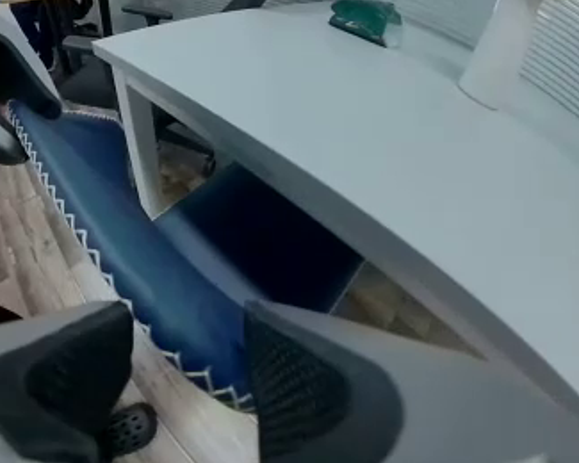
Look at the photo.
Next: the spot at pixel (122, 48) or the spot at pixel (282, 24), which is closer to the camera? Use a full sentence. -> Looking at the spot at pixel (122, 48) and the spot at pixel (282, 24), the camera sits closer to the spot at pixel (122, 48).
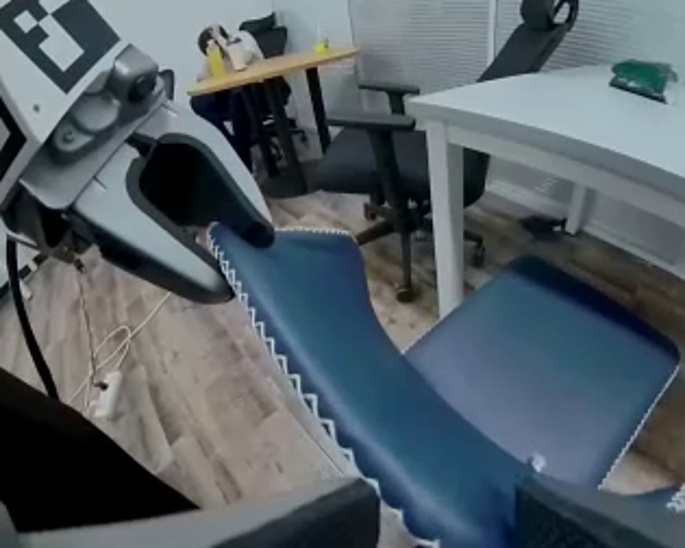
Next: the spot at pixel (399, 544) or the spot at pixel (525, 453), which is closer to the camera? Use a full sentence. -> Looking at the spot at pixel (399, 544) and the spot at pixel (525, 453), the camera sits closer to the spot at pixel (525, 453).
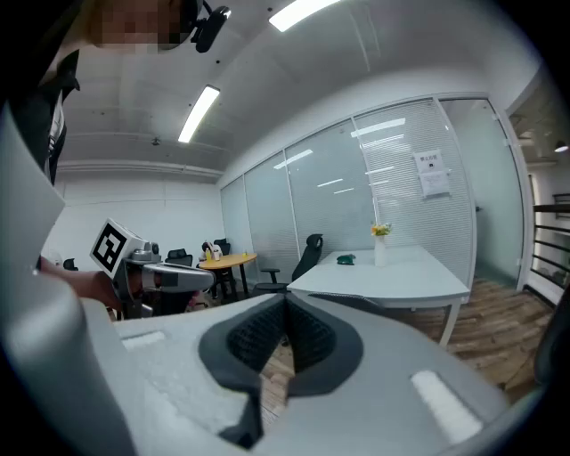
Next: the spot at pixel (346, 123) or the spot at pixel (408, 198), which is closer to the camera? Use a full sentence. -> Looking at the spot at pixel (346, 123) and the spot at pixel (408, 198), the camera sits closer to the spot at pixel (408, 198).
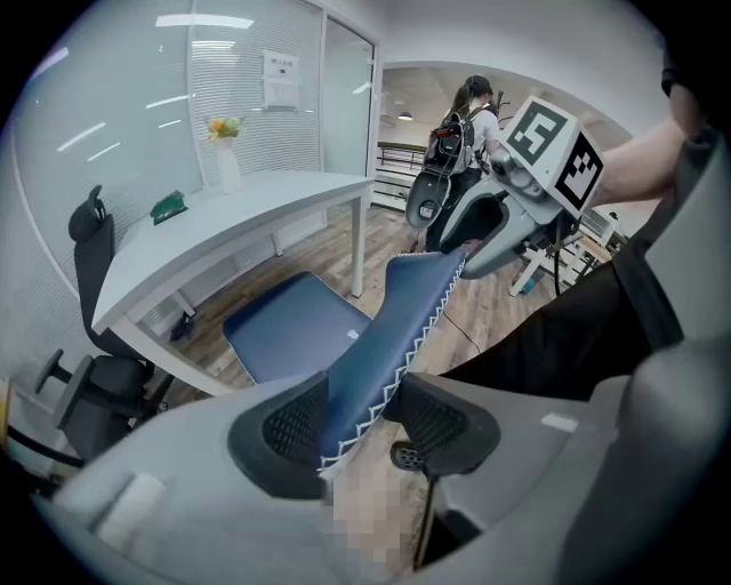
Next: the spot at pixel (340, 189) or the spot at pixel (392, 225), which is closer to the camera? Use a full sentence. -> Looking at the spot at pixel (340, 189) and the spot at pixel (392, 225), the camera sits closer to the spot at pixel (340, 189).
